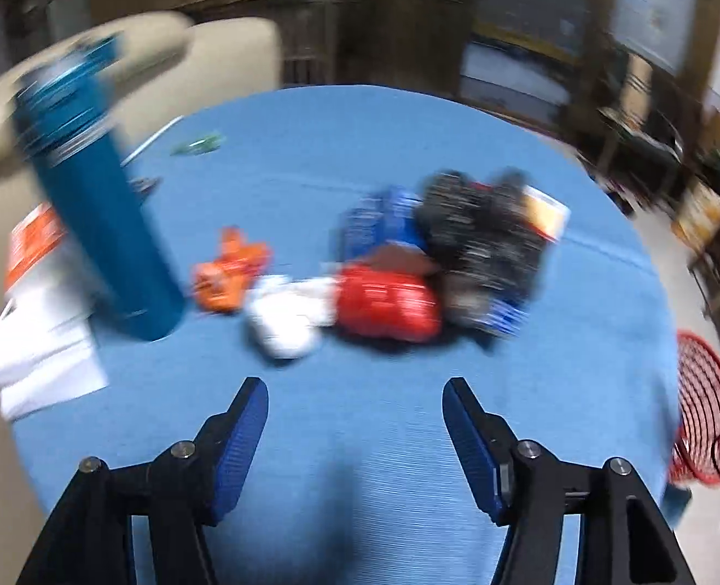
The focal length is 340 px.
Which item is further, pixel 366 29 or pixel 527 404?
pixel 366 29

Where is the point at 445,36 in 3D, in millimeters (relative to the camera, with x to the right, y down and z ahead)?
(577, -1705, 1712)

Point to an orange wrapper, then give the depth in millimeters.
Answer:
(231, 272), 263 millimeters

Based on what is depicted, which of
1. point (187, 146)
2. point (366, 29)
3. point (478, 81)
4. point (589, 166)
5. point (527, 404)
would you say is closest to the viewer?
point (527, 404)

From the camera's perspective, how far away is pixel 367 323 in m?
0.228

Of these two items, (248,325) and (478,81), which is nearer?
(248,325)

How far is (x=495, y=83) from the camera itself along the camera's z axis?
2.239 metres

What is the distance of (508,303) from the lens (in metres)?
0.239

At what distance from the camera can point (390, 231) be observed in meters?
0.248

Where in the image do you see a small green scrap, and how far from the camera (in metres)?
(201, 143), 0.448 metres

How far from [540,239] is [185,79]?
28.91 inches

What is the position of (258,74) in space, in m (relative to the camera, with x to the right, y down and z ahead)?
(-0.276, -0.603, 0.757)

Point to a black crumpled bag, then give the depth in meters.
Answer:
(480,228), 0.226 meters

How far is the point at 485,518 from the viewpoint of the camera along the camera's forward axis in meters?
0.170

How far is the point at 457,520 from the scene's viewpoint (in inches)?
6.69

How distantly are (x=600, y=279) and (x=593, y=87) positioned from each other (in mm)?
2515

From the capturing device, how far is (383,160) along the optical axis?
42.9 cm

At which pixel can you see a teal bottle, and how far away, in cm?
(97, 217), 16.0 cm

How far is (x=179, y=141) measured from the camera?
0.471m

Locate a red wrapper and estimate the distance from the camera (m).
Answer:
(389, 305), 0.223 m

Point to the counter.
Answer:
[408, 442]

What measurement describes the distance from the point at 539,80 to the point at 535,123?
396 mm

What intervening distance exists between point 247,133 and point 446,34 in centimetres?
206.5
